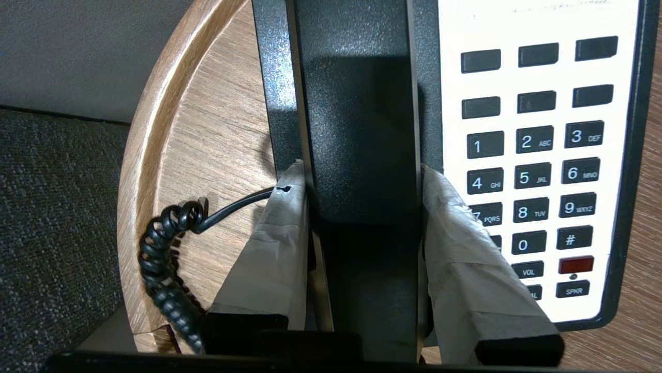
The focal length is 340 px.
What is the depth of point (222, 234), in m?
0.193
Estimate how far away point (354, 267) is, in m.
0.093
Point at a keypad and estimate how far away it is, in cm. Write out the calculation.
Location: (537, 176)
Edges: (514, 177), (550, 173)
Size in the image = √((550 - 514)² + (177 - 173)²) = 36 px
Physical size ≈ 1.5 cm
Depth = focal length · physical size / size in the image = 340 · 1.5 / 36 = 14.2 cm
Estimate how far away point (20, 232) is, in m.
0.321
